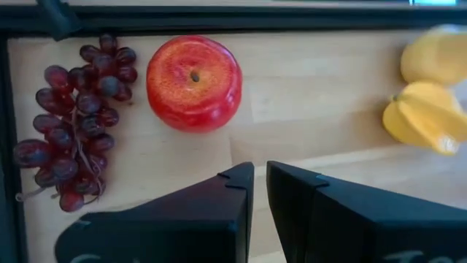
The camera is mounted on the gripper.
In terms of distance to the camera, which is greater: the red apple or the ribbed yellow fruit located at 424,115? I think the ribbed yellow fruit.
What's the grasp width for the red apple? I'd put it at 7.2 cm.
